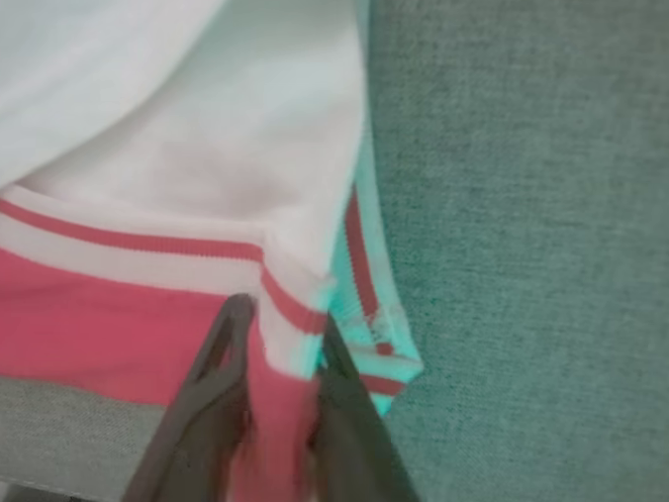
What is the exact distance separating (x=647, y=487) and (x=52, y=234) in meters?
0.15

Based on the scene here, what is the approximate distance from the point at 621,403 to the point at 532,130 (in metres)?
0.07

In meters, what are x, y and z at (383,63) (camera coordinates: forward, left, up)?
(0.101, -0.009, 0.037)

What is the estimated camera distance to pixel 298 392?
0.08 metres

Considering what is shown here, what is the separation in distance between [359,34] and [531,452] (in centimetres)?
10.2

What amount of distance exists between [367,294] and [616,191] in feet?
0.17

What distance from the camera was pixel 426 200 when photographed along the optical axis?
107 mm

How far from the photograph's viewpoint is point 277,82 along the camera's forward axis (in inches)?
3.72

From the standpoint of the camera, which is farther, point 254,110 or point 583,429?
point 583,429

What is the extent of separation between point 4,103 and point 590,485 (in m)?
0.16

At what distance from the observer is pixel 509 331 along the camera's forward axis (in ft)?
0.37

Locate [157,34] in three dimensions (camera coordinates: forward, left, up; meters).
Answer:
(0.092, 0.034, 0.042)

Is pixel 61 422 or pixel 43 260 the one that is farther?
pixel 61 422

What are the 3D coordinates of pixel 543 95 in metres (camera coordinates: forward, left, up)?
(0.101, -0.040, 0.030)

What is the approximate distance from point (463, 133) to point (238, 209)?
0.159 ft

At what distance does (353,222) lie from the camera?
10.3 centimetres

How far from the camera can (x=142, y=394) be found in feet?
0.39

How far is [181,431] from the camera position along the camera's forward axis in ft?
0.22

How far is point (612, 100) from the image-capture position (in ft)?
0.33

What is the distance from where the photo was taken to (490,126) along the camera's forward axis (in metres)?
0.10
